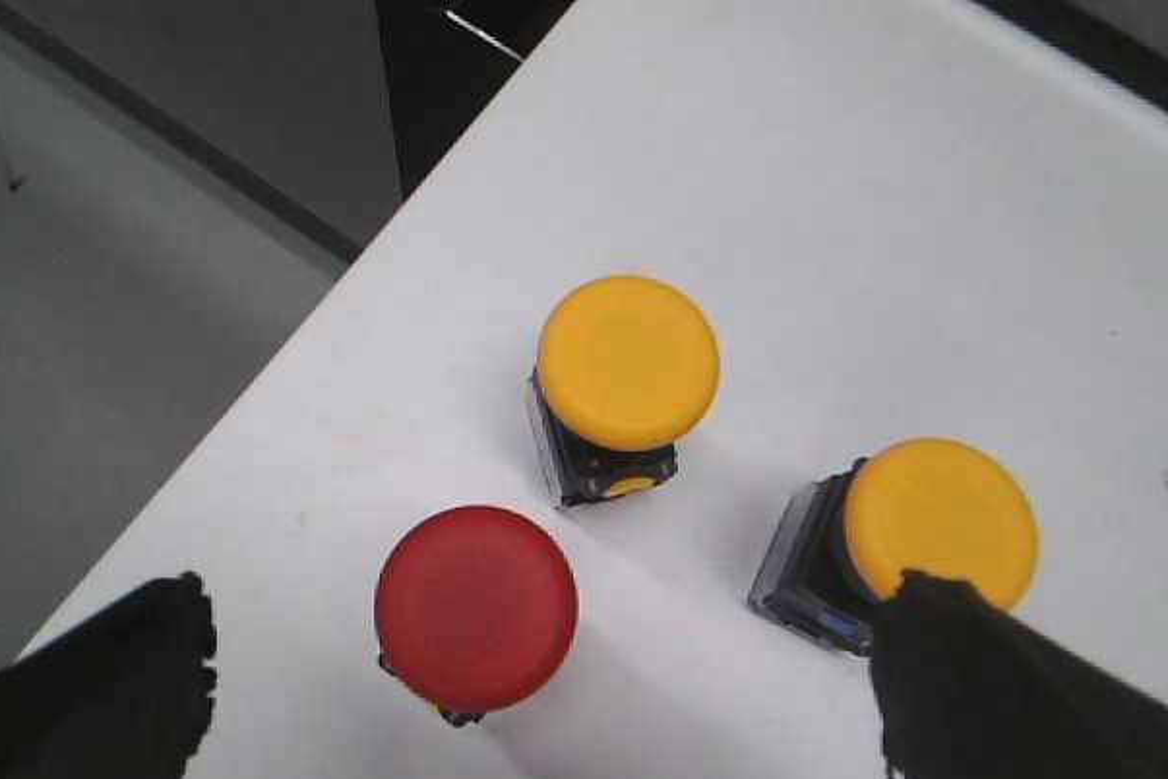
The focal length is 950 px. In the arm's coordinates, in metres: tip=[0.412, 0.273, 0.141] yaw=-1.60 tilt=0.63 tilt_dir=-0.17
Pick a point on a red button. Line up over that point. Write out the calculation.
Red button: pixel (477, 599)
Going straight down, the gripper lands at: (504, 691)
Gap right in the picture ≈ -0.005 m
Gap up in the picture ≈ 0.016 m
Picture right, in the arm's axes = (cos(yaw), sin(yaw)) = (cos(-1.60), sin(-1.60)) = (-0.029, -1.000)
Picture up, in the arm's axes = (-sin(yaw), cos(yaw)) = (1.000, -0.029)
Move = gap right · picture right + gap up · picture up = -0.005 · (-0.029, -1.000) + 0.016 · (1.000, -0.029) = (0.016, 0.005) m
Goal = tip + move = (0.412, 0.273) + (0.016, 0.005) = (0.428, 0.278) m
Length of the move = √(0.016² + 0.005²) = 0.017 m
Lined up before the move (within 0.02 m)? 0.017 < 0.02, so yes
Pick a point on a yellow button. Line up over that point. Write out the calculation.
Yellow button: pixel (628, 367)
Going straight down, the gripper lands at: (504, 691)
Gap right in the picture ≈ 0.023 m
Gap up in the picture ≈ 0.064 m
Picture right, in the arm's axes = (cos(yaw), sin(yaw)) = (cos(-1.60), sin(-1.60)) = (-0.029, -1.000)
Picture up, in the arm's axes = (-sin(yaw), cos(yaw)) = (1.000, -0.029)
Move = gap right · picture right + gap up · picture up = 0.023 · (-0.029, -1.000) + 0.064 · (1.000, -0.029) = (0.063, -0.025) m
Goal = tip + move = (0.412, 0.273) + (0.063, -0.025) = (0.475, 0.248) m
Length of the move = √(0.063² + (-0.025)²) = 0.068 m
Lined up before the move (within 0.02 m)? 0.068 ≥ 0.02, so no
